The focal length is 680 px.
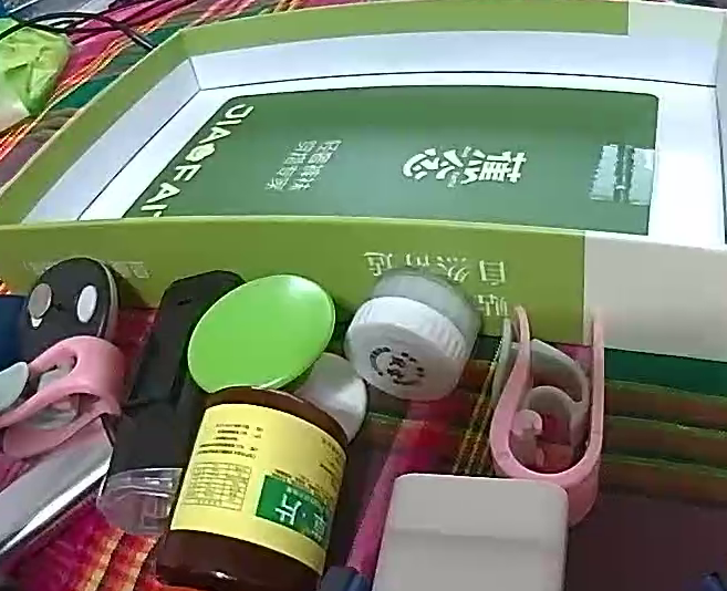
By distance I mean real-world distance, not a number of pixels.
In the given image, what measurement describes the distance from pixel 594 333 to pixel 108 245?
0.135 meters

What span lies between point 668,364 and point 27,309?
0.615 ft

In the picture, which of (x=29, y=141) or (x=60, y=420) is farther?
(x=29, y=141)

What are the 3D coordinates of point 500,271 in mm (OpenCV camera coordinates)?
(30, -5, 147)

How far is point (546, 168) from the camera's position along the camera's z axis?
0.209 metres

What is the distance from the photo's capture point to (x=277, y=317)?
0.472 feet

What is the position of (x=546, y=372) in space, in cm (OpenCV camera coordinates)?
(3.7, 1.5, 13.3)

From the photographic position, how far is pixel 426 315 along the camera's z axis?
0.140 m

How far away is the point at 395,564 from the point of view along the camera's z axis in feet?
0.355

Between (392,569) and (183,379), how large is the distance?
71 millimetres

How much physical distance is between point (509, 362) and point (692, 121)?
139mm

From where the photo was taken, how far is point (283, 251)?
0.166 metres

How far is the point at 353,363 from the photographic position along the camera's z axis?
15.4cm

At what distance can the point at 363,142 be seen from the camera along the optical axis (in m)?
0.244

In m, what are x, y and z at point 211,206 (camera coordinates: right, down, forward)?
(-0.054, -0.032, 0.237)

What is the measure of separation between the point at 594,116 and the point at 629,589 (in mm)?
170

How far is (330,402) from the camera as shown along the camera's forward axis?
0.149m

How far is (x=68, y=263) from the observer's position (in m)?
0.196

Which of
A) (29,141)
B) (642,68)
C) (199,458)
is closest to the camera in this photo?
(199,458)

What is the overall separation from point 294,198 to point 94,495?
0.115 metres

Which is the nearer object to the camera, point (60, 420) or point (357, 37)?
point (60, 420)

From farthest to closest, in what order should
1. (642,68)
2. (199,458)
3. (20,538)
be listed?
(642,68) → (20,538) → (199,458)
